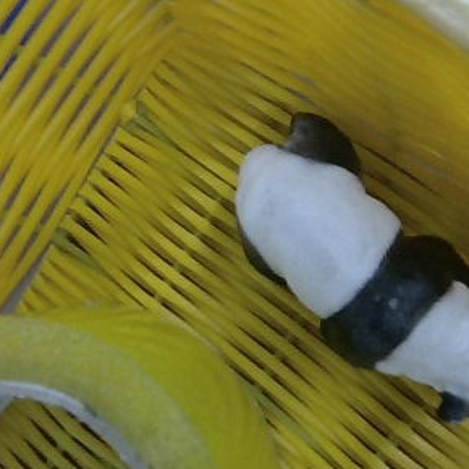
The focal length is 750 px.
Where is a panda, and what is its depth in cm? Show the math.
Position in the image: (403, 311)
Opposite edges: (320, 334), (420, 235)
Span in the image = √((420 - 320)² + (334 - 235)²) = 141 px
True span ≈ 3.2 cm
Distance from the camera = focal length × true span / span in the image = 750 × 3.2 / 141 = 17.0 cm
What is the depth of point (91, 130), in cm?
21.3
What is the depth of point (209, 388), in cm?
18.4
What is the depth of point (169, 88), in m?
0.215
